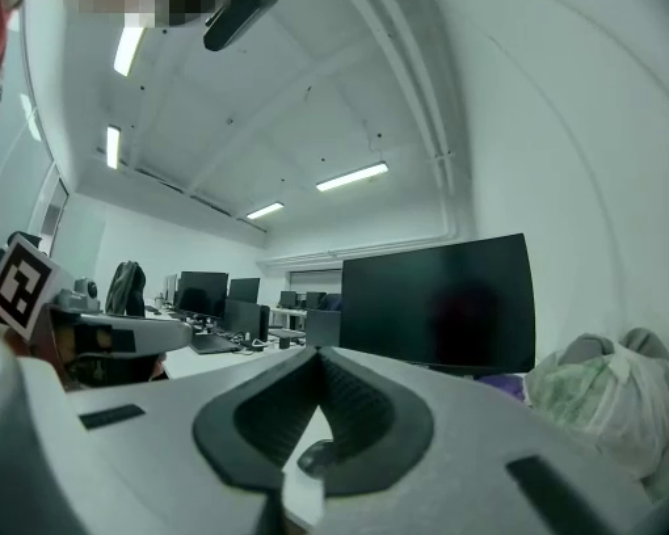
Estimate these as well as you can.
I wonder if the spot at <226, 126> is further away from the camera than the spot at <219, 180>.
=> no
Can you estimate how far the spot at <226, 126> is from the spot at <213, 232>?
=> approx. 303 cm
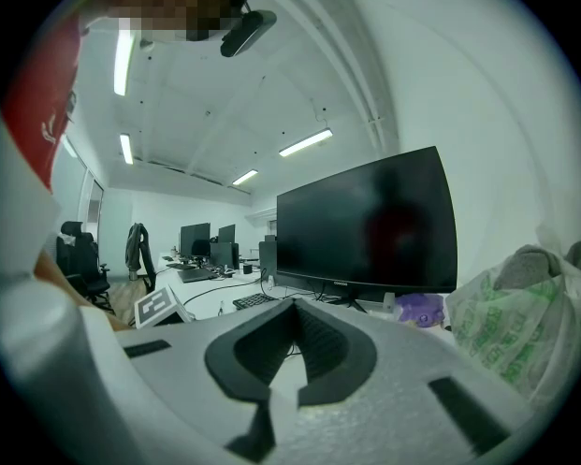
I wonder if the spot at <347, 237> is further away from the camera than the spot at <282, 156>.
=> no
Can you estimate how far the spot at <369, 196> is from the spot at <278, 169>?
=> approx. 456 cm
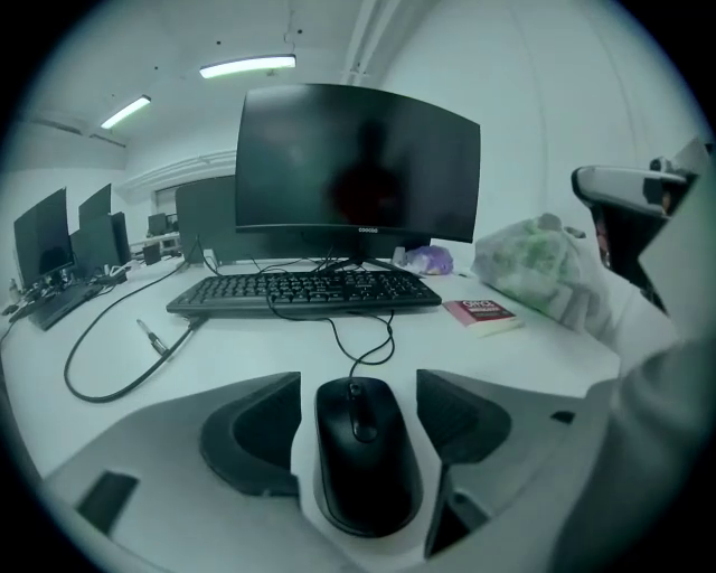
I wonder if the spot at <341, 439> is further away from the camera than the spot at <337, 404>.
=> no
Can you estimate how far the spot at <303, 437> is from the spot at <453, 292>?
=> approx. 37 cm
